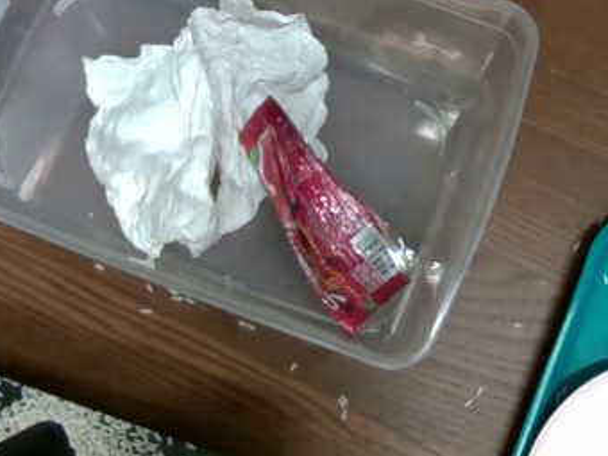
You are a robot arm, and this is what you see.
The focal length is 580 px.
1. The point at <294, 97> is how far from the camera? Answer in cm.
36.0 centimetres.
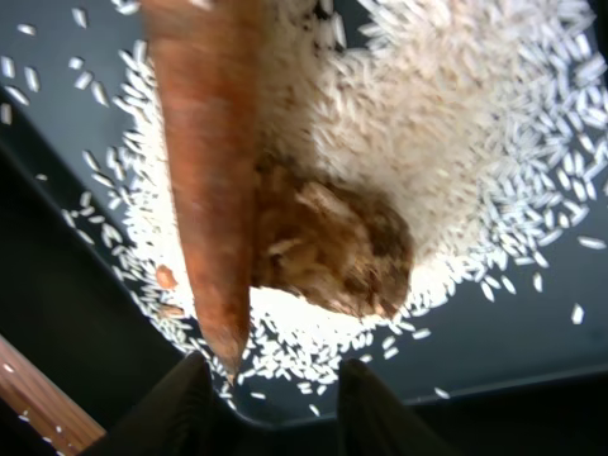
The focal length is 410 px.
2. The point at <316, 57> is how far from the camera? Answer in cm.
10.6 centimetres.
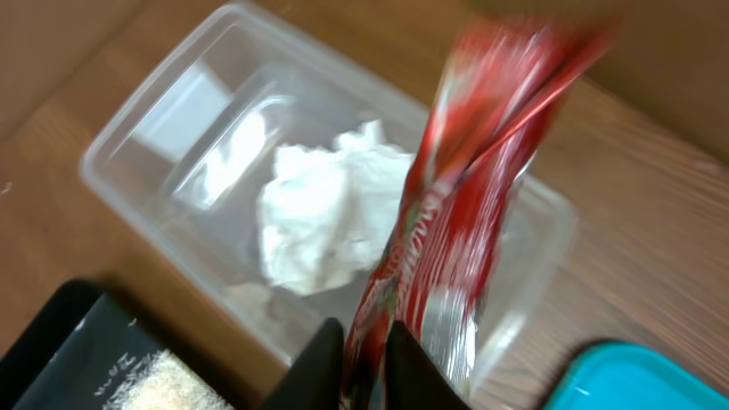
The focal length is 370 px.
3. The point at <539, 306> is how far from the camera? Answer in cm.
31.8 centimetres.
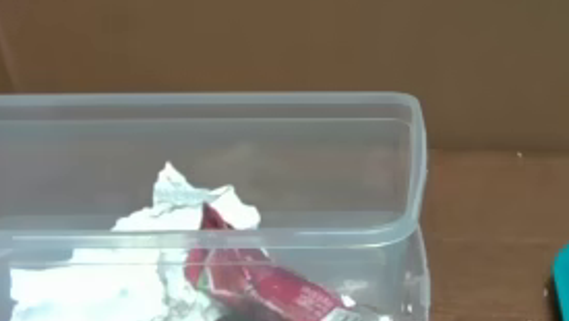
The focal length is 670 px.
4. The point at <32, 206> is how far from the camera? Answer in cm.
52.3 centimetres.
